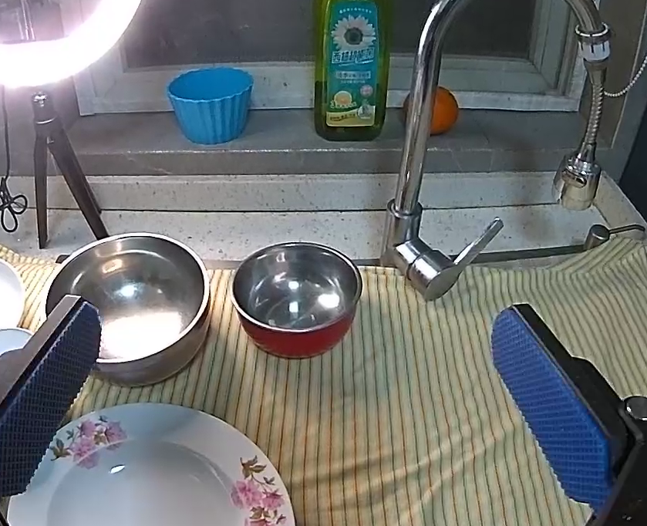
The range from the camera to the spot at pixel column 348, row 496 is 325mm.
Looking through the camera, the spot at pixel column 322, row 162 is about 585mm away.
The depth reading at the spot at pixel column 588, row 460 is 74mm.
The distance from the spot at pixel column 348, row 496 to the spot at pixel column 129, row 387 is 199mm.
